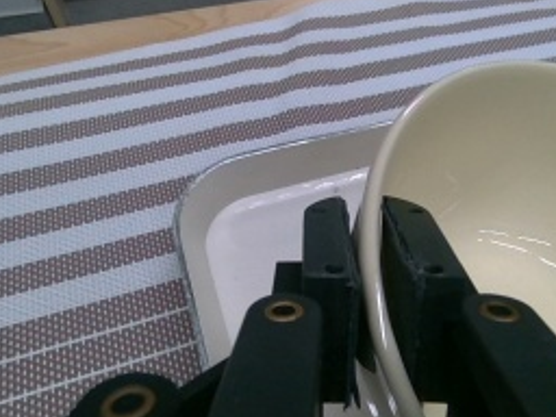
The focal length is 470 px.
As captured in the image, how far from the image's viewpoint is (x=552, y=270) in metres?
0.146

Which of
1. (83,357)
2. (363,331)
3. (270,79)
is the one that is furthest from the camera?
(270,79)

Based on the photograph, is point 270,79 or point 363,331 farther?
point 270,79

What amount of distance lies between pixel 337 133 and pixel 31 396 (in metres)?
0.140

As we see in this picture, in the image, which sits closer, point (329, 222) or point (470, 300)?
point (470, 300)

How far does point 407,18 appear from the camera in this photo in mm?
267

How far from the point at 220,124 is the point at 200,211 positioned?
0.182 ft

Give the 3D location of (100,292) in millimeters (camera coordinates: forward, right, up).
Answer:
(169, -61, -29)

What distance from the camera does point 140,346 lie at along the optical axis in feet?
0.517

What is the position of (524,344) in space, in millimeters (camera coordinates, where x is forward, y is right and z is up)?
(57, 31, -17)

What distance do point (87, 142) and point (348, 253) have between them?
0.533 feet

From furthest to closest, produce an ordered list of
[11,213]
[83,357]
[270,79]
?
[270,79], [11,213], [83,357]

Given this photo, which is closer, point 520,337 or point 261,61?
point 520,337

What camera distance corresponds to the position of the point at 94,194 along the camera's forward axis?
194 mm

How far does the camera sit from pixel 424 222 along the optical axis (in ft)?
0.284

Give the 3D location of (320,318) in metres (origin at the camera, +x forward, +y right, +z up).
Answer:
(0.067, 0.006, -0.016)

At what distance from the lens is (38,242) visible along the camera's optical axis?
18.1 centimetres

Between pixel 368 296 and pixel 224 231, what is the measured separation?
4.29 inches

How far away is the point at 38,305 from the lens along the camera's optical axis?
0.166 m

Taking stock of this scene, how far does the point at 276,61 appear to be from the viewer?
0.801ft

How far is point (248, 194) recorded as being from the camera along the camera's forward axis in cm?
18.9

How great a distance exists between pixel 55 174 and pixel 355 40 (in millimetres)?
164

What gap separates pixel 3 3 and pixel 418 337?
136.8 cm
